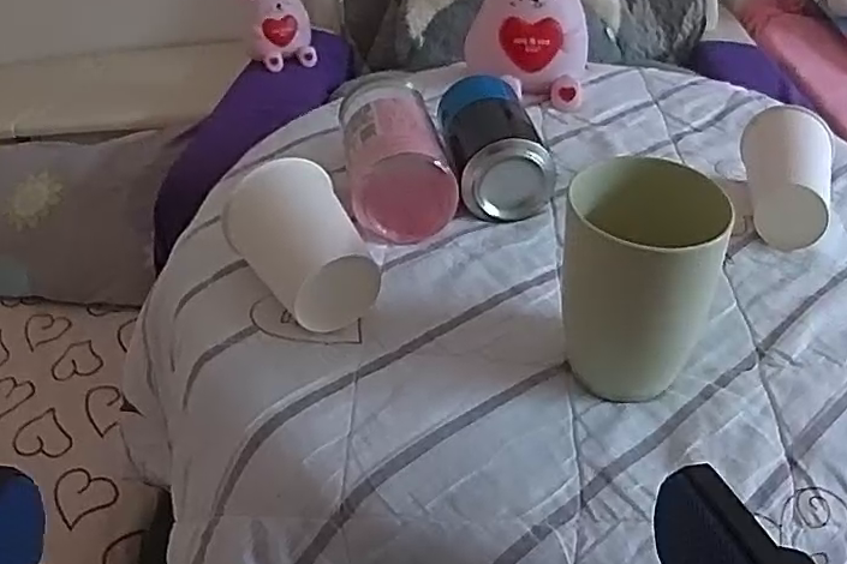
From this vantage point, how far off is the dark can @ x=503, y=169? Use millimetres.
467
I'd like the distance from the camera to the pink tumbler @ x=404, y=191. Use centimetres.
46.2
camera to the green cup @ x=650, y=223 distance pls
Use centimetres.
33.7
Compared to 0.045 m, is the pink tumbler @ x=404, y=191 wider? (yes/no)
yes
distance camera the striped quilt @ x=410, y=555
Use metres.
0.312
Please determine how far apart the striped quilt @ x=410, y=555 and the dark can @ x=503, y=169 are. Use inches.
10.0
